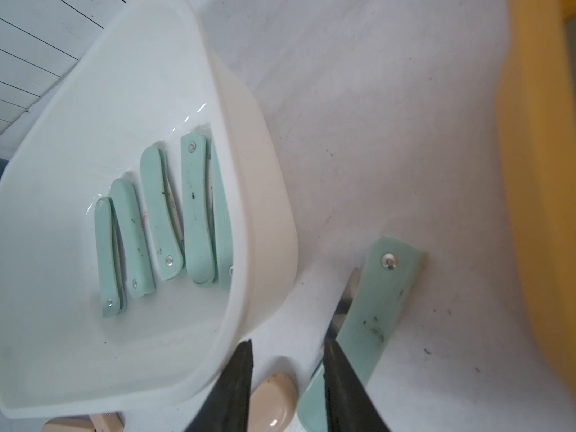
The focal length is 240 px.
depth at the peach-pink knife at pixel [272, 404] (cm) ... 12.0
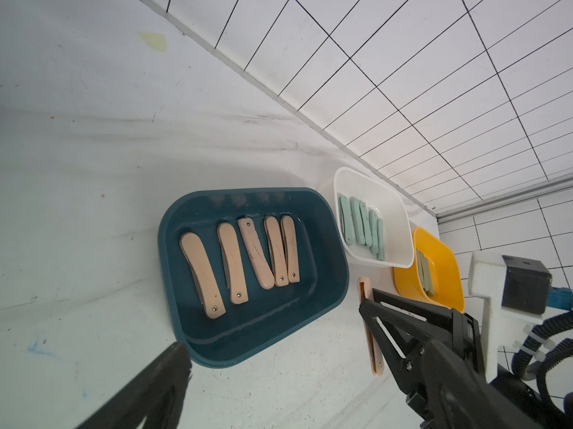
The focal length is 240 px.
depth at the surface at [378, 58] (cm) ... 42.0
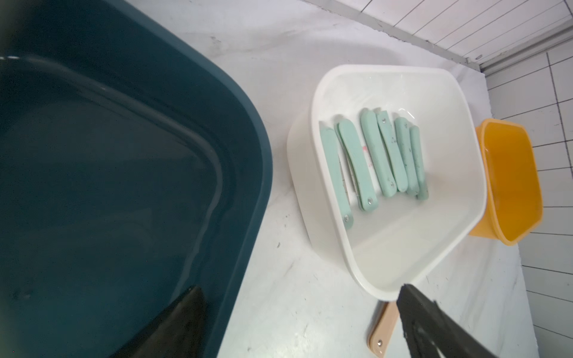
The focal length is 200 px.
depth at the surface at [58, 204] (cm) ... 10.8
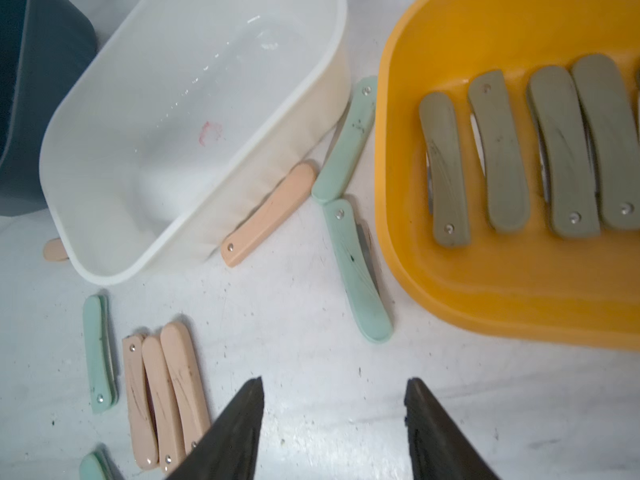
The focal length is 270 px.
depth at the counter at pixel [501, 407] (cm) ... 15.1
